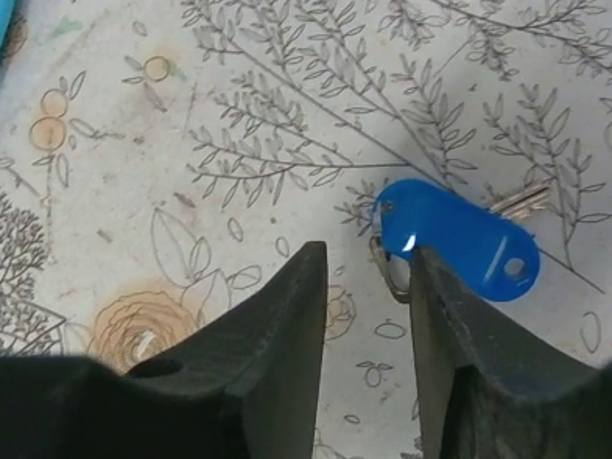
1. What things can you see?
A flat blue tag-like object with metal pieces, a pale surface with a leaf pattern, dark gripper fingers, and a bit of blue at the top left edge.
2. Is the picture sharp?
No, it's somewhat soft and grainy, though the main shapes and printed pattern are still clear.
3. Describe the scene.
Two dark gripper fingers reach in from the bottom over a pale surface printed with grey leaves, branches and some orange-brown round shapes. A flat blue object with a hole near one end and metal pieces attached lies near the tip of the right finger. A bit of something lighter blue shows at the top left edge.
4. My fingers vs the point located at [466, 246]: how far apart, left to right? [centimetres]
Right 2.7 centimeters
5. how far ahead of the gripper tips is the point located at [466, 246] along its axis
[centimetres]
1.1 centimeters
